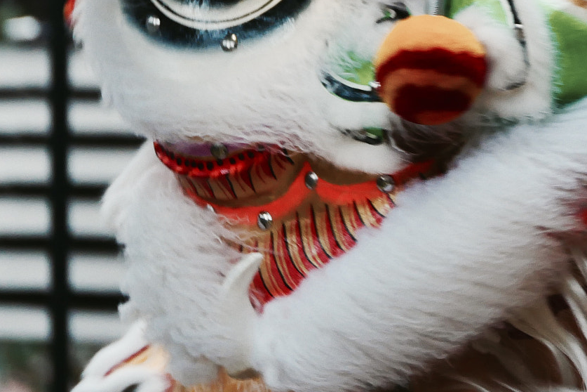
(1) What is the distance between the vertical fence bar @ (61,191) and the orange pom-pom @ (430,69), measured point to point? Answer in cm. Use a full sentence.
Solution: As the crow flies, the vertical fence bar @ (61,191) to the orange pom-pom @ (430,69) is 122 centimetres.
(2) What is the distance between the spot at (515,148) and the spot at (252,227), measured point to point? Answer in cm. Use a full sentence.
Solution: As the crow flies, the spot at (515,148) to the spot at (252,227) is 23 centimetres.
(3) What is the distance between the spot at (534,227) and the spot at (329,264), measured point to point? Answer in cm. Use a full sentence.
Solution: As the crow flies, the spot at (534,227) to the spot at (329,264) is 16 centimetres.
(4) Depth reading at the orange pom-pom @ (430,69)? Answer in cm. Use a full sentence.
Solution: Along the camera's viewing axis, the orange pom-pom @ (430,69) is 156 centimetres out.
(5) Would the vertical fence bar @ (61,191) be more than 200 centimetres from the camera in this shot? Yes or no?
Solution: yes
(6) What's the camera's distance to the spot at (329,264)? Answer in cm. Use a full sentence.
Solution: The distance from the camera to the spot at (329,264) comes out to 164 centimetres.
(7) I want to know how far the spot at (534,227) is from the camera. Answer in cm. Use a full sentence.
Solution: The spot at (534,227) sits 157 centimetres from the camera.
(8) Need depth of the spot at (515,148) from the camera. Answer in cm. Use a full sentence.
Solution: The spot at (515,148) appears at a camera distance of 159 centimetres.
